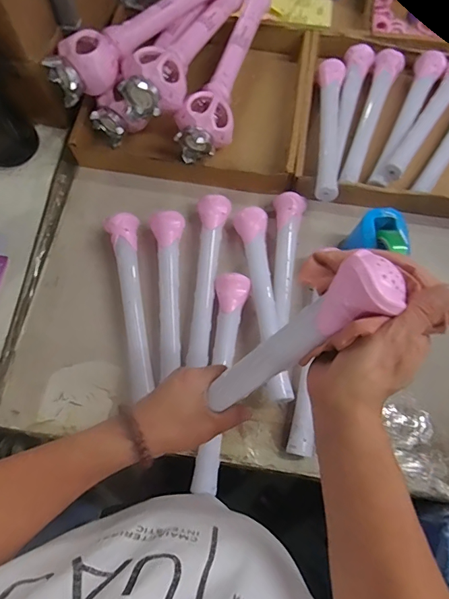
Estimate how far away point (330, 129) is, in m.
0.686
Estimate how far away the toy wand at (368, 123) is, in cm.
74.4
